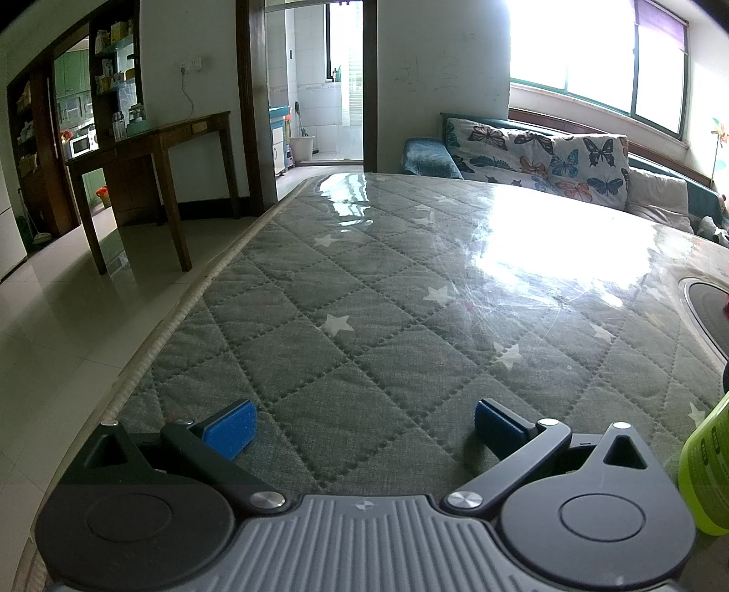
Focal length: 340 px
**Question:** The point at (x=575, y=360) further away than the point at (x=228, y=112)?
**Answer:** No.

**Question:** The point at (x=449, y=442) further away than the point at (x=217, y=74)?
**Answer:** No.

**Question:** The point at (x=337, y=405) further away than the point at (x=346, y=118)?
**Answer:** No.

